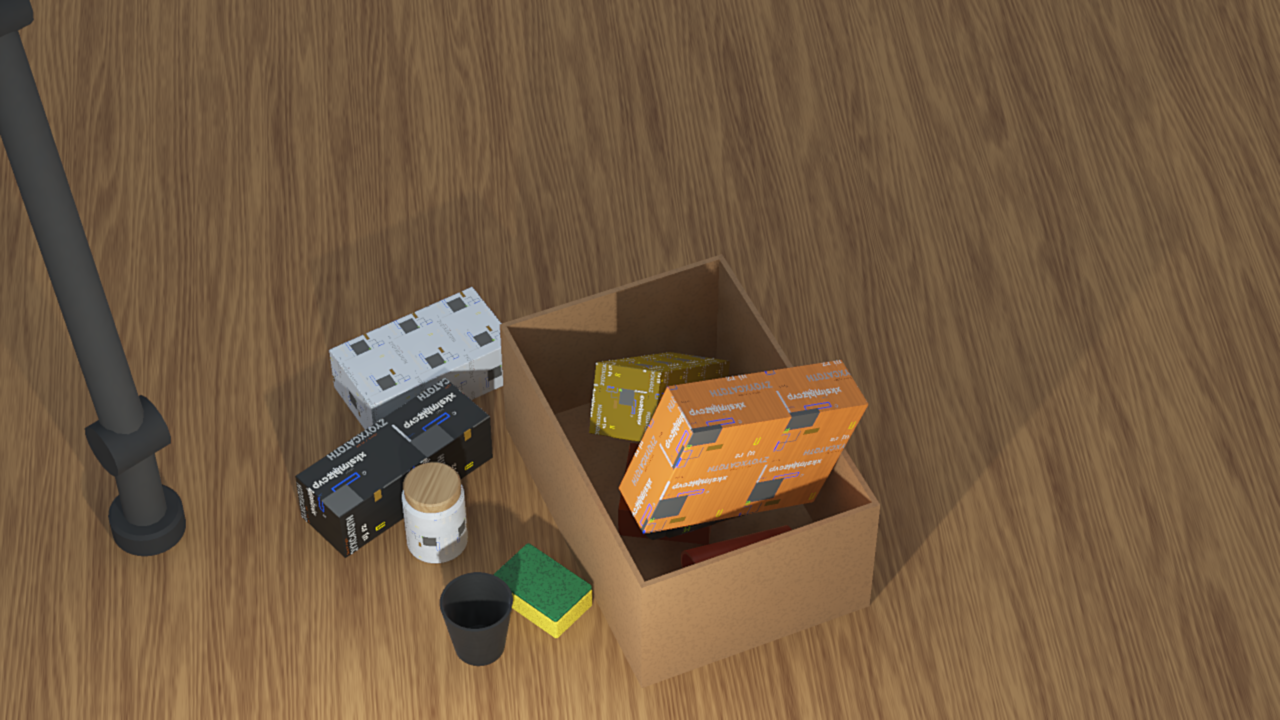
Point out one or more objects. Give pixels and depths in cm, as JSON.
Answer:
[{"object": "box", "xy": [643, 389], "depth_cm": 267.6}]

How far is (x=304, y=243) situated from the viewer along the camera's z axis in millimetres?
3081

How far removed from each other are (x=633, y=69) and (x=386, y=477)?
770 mm

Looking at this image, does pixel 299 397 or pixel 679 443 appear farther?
pixel 299 397

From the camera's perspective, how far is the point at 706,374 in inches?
110.11

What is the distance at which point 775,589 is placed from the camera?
8.626 ft

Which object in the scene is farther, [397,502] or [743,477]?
[397,502]

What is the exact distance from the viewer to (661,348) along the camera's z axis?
9.493 ft

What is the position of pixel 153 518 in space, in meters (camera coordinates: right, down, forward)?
(-0.515, 0.168, 2.751)

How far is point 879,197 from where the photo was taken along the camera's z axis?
3130mm

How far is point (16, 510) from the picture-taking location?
2.813 metres

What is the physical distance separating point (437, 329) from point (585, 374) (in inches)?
6.92

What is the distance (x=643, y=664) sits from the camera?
2627mm

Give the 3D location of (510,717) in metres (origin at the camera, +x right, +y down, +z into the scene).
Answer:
(-0.131, 0.362, 2.633)

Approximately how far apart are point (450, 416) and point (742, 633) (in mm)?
406

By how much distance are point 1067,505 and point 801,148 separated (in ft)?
2.030

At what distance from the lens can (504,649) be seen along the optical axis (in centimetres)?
268.9

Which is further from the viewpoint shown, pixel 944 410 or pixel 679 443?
pixel 944 410
